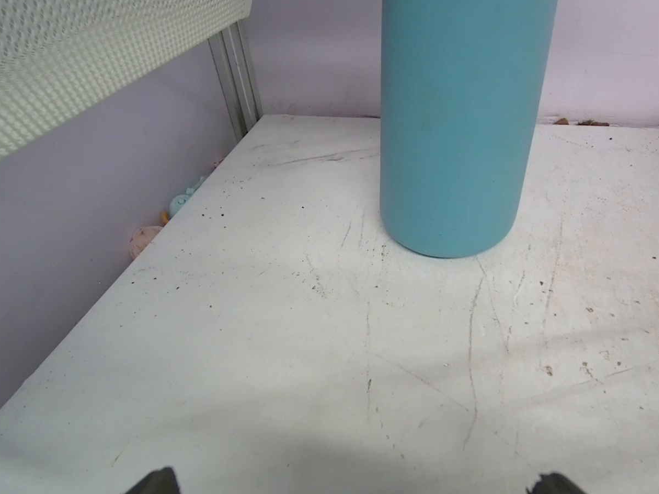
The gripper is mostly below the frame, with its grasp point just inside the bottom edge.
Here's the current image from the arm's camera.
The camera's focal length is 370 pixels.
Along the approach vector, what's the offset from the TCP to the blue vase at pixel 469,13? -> roughly 13.6 cm
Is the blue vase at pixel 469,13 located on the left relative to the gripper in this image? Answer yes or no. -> no
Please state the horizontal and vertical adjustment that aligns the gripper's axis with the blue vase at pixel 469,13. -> 4.9 cm to the right / 11.5 cm up
